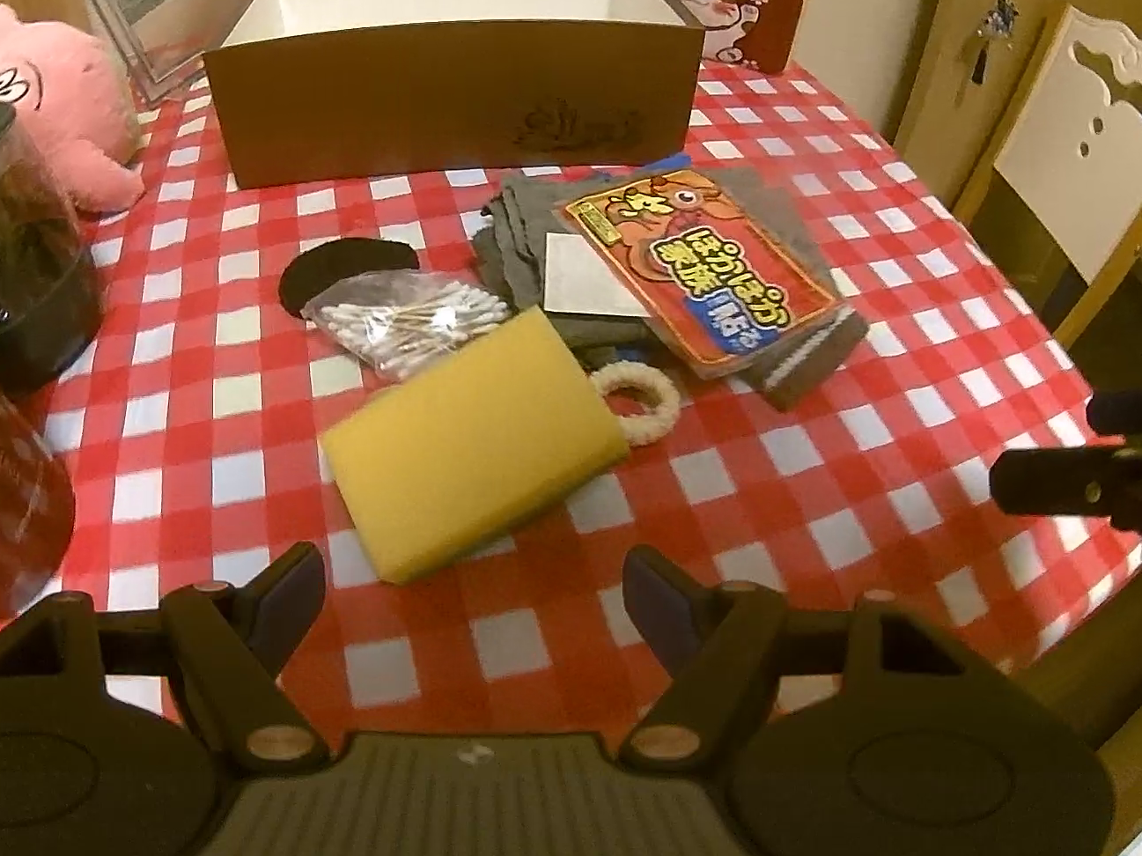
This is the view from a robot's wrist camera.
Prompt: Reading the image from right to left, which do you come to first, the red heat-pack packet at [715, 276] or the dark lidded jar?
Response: the red heat-pack packet

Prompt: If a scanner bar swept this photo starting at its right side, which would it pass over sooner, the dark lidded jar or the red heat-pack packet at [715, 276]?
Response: the red heat-pack packet

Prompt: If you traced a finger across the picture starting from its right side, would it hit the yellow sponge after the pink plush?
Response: no

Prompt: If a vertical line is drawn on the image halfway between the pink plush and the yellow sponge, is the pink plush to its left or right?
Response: left

